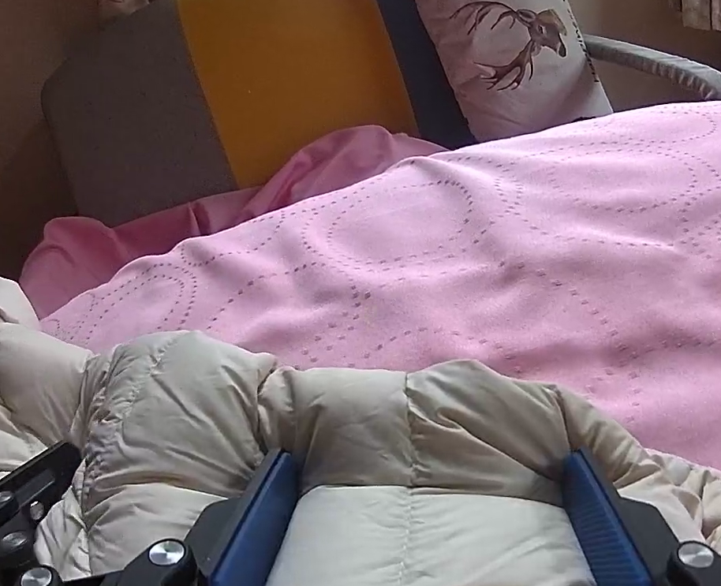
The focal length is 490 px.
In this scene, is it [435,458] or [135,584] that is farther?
[435,458]

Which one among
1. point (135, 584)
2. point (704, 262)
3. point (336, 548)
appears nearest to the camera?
point (135, 584)

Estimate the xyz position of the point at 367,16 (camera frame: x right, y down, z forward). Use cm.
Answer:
(-0.1, -57.2, 90.0)

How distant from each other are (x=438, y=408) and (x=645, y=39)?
1.668 m

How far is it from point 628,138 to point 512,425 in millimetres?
337

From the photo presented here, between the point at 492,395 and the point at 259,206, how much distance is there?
32.50 inches

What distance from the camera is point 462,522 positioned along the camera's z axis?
0.327 feet

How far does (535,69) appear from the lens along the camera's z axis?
850mm

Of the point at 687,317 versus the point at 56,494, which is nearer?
the point at 56,494

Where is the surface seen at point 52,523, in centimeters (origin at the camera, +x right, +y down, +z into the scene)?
(-11.1, 7.5, 13.2)

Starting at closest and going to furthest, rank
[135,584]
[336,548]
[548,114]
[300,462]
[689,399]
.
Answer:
1. [135,584]
2. [336,548]
3. [300,462]
4. [689,399]
5. [548,114]

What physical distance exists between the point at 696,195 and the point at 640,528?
0.891ft

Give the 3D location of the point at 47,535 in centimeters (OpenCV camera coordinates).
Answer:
(-10.9, 7.6, 12.5)

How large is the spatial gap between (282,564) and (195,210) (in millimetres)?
969

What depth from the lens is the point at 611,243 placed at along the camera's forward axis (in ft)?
0.816

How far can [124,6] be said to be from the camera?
95.8 centimetres

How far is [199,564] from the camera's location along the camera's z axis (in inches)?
2.97

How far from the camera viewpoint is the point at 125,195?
0.997 m

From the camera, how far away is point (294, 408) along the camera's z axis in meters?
0.133

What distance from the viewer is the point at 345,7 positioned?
35.12 inches

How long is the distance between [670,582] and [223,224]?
94.9cm

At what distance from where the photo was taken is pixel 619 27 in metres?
1.220
